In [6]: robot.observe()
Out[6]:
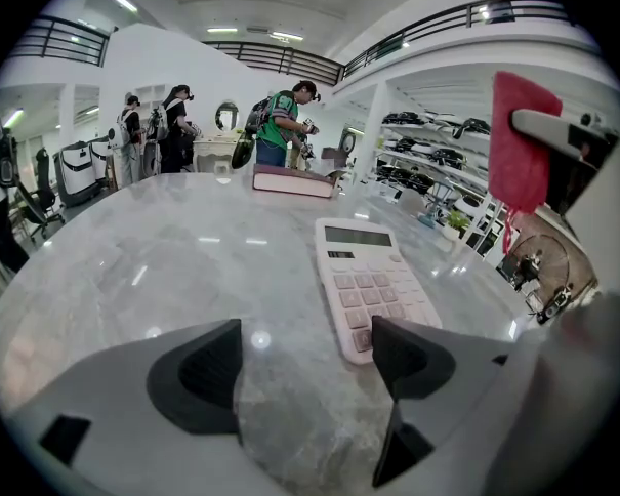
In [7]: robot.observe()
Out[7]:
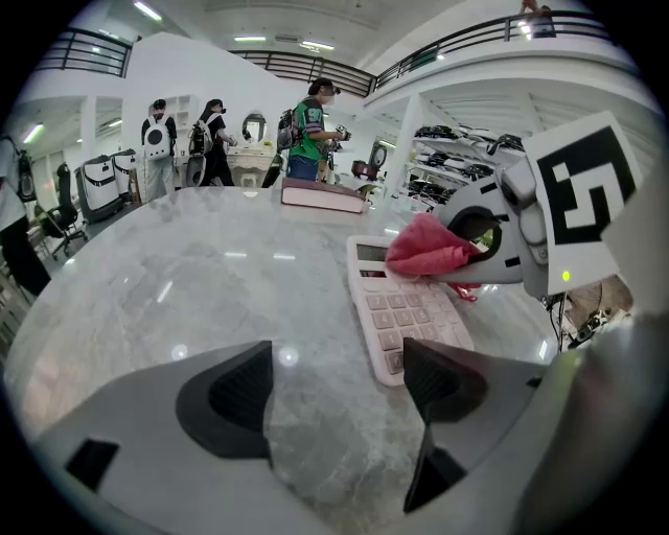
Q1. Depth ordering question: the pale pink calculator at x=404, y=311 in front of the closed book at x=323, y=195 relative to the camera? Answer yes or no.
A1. yes

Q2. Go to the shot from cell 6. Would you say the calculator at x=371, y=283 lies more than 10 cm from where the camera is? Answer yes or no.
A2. yes

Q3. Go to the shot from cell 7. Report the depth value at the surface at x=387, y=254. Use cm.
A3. 16.5 cm

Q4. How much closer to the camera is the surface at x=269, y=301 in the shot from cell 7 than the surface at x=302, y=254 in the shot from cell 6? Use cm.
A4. 5.6 cm

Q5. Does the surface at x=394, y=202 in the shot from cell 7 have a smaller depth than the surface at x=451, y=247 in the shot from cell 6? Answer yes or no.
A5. no

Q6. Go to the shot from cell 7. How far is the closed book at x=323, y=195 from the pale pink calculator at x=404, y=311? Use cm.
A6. 33.2 cm

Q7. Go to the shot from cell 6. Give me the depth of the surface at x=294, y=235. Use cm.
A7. 22.2 cm

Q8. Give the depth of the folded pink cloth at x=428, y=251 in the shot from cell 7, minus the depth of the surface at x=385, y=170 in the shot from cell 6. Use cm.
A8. -199.2 cm

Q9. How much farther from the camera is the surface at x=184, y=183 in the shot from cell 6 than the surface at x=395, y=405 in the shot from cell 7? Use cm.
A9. 22.7 cm

